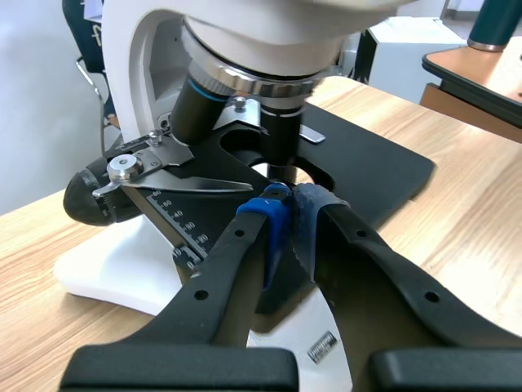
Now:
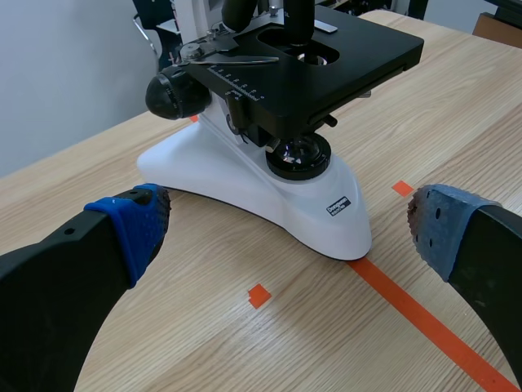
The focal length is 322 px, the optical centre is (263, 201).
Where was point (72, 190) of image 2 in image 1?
out of view
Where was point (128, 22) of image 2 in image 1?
[71, 64]
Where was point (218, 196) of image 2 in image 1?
hidden
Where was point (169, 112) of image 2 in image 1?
[96, 219]
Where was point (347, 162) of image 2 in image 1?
hidden
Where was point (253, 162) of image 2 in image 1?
hidden
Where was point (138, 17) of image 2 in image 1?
[82, 60]
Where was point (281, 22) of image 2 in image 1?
[253, 122]
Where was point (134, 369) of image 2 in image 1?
out of view
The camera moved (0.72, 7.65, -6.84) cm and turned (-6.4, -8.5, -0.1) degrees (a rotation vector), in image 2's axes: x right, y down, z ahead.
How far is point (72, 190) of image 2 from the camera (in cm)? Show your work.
Same point in image 1: out of view, so can't triangulate
Estimated depth ~ 43.7 cm
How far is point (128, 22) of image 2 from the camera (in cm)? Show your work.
Same point in image 1: (71, 64)
Lens distortion: small
With the camera's turn undone = (71, 64) rotated by (6.4, 8.5, 0.1) degrees = (123, 31)
Disparity in y = 31 - 22 = 9 px, too small to triangulate
Estimated depth ~ 133.4 cm
